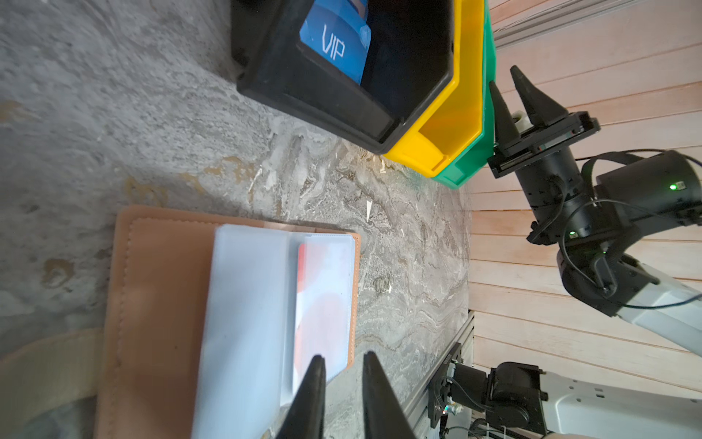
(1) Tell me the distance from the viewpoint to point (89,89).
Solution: Approximately 0.084 metres
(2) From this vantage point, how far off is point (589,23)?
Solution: Approximately 0.570 metres
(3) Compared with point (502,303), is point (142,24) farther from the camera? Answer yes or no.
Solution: No
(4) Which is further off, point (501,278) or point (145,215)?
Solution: Point (501,278)
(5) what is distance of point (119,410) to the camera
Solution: Approximately 0.090 metres
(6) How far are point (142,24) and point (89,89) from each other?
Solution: Approximately 0.033 metres
